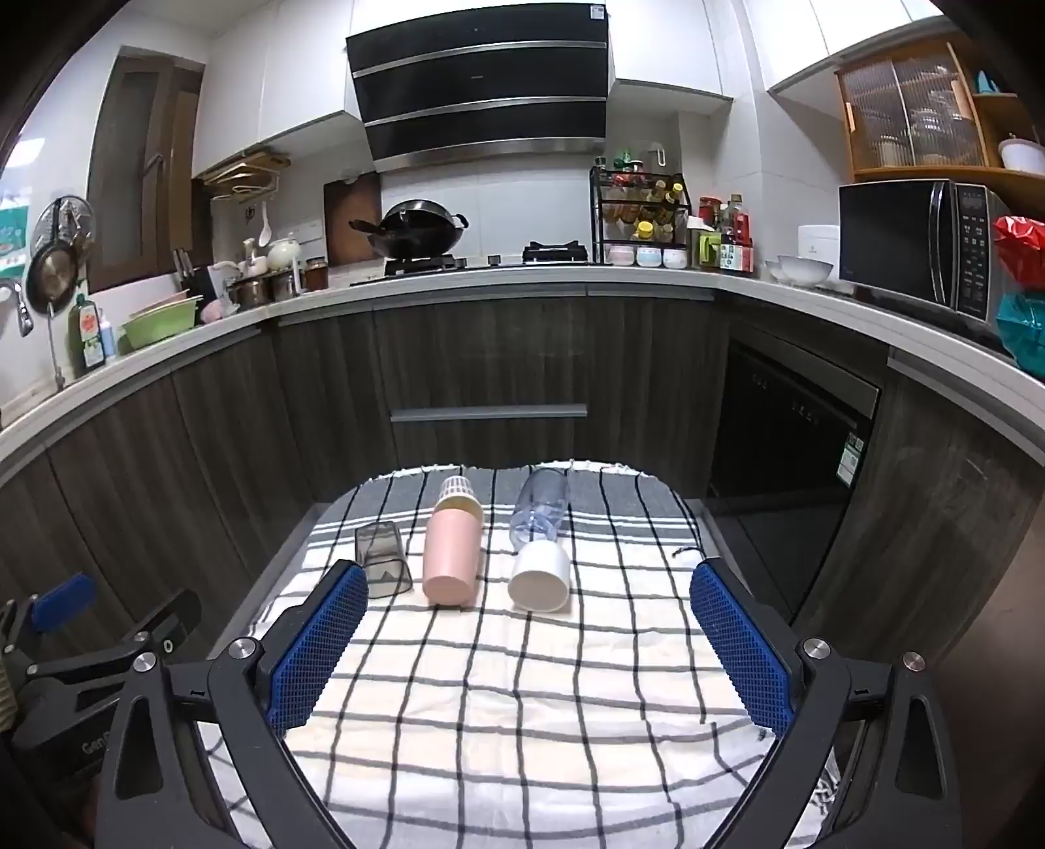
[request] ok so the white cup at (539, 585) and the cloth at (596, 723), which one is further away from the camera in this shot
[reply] The white cup.
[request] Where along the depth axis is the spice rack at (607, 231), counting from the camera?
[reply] Around 133 cm.
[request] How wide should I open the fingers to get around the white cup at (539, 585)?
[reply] Around 6 cm.
